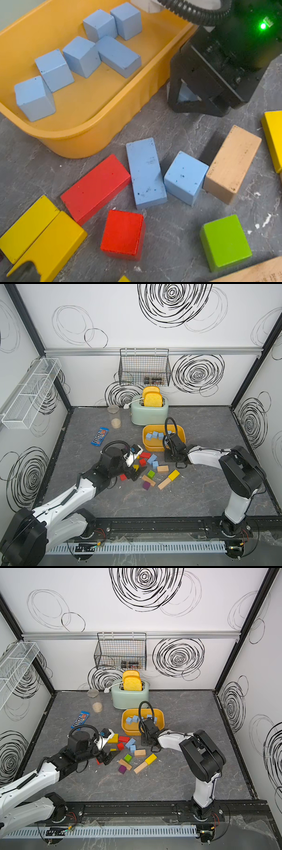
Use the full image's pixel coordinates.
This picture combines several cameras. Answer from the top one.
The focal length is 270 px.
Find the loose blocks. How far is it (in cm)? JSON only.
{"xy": [121, 233], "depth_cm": 21.3}
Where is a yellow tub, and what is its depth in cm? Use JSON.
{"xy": [72, 139], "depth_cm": 23.1}
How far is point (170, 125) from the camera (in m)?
0.30
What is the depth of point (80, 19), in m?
0.36
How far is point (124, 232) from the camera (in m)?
0.21
